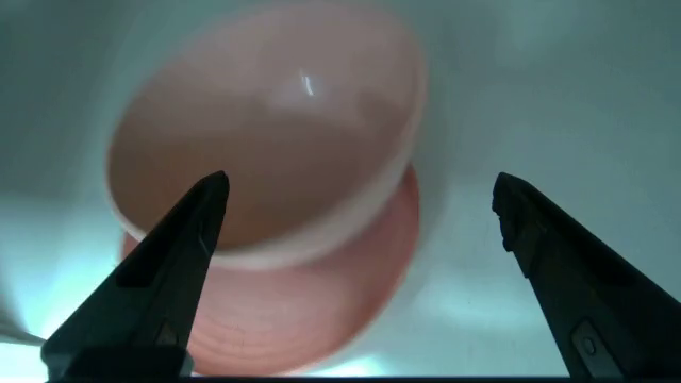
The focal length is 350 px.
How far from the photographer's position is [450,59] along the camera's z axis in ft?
0.689

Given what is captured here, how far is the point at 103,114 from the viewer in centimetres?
24.1

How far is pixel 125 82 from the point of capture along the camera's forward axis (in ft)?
0.821

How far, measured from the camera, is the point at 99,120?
0.240 metres

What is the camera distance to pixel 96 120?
9.49 inches

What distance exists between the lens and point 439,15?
0.688 ft

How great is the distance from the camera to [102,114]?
242 millimetres

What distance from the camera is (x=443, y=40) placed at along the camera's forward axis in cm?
21.1
